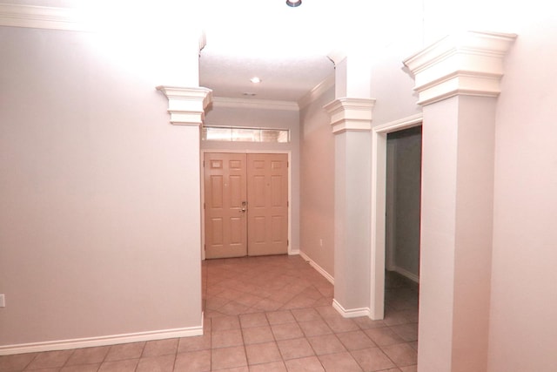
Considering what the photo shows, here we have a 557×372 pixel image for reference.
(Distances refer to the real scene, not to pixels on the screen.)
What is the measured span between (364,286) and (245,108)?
3.72m

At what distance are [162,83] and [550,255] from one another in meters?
2.97

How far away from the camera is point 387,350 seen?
8.70ft

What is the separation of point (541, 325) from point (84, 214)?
3.28m

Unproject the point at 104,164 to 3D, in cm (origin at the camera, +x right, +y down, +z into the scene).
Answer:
(-154, -19, 266)

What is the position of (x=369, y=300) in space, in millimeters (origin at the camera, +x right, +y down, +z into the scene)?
(993, 1245, 3285)

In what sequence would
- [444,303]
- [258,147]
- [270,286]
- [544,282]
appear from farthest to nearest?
[258,147] > [270,286] > [444,303] > [544,282]

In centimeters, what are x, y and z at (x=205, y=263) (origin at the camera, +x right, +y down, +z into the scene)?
(-128, 137, 531)

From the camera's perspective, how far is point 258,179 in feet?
18.6

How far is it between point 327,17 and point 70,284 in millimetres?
3281

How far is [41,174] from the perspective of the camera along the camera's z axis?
2572mm

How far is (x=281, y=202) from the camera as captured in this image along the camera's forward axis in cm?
579

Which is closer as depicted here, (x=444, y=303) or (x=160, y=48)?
(x=444, y=303)

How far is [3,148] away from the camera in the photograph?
2.50m

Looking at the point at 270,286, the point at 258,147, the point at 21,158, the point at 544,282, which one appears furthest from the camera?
the point at 258,147

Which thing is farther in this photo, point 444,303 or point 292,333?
point 292,333

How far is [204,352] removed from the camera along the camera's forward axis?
103 inches

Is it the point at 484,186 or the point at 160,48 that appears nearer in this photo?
the point at 484,186

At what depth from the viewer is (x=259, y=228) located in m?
5.74

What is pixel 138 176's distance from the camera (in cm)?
271

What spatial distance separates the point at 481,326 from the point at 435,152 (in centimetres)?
108

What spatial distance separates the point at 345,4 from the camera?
247 centimetres

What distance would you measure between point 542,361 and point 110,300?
3.10 metres
